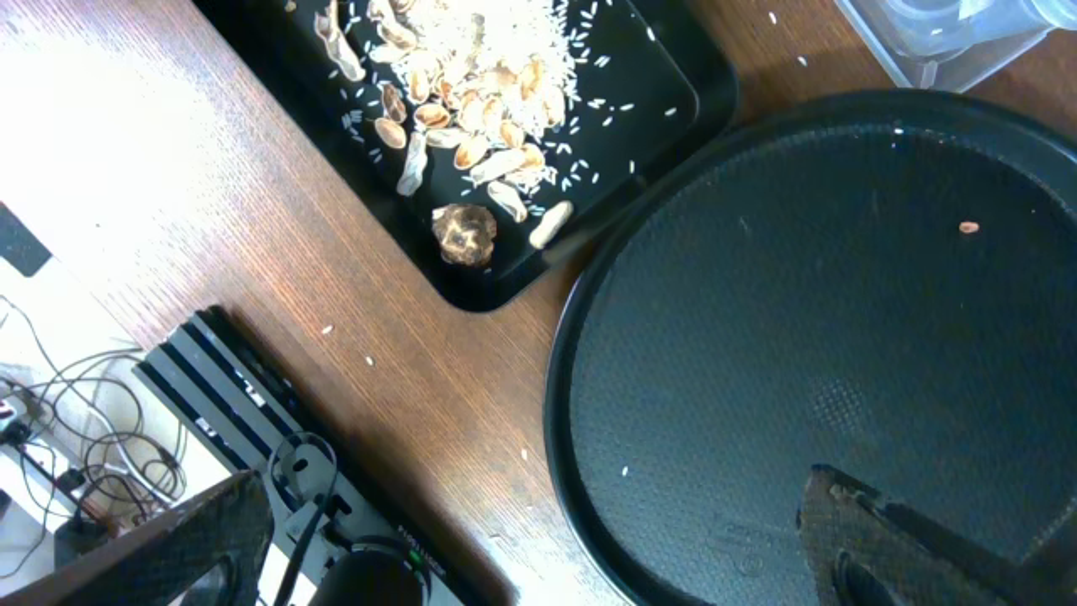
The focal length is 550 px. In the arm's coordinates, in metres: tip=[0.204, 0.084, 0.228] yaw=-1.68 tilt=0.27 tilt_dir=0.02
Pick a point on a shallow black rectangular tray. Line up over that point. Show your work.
Shallow black rectangular tray: pixel (667, 73)
Spot straight below the gripper: (552, 286)
Error right in the image: about 0.062 m
Error up in the image: about 0.121 m
Image right, in the arm's axes = (cos(yaw), sin(yaw)) = (cos(-1.68), sin(-1.68)) = (-0.109, -0.994)
Image up, in the arm's axes = (-sin(yaw), cos(yaw)) = (0.994, -0.109)
Move = error right * image right + error up * image up = 0.062 * (-0.109, -0.994) + 0.121 * (0.994, -0.109) = (0.114, -0.075) m
New position = tip + move = (0.204, 0.084) + (0.114, -0.075) = (0.318, 0.009) m
Distance to move = sqrt(0.114^2 + (-0.075)^2) = 0.136 m
Already lined up (within 0.02 m)? 0.136 >= 0.02, so no
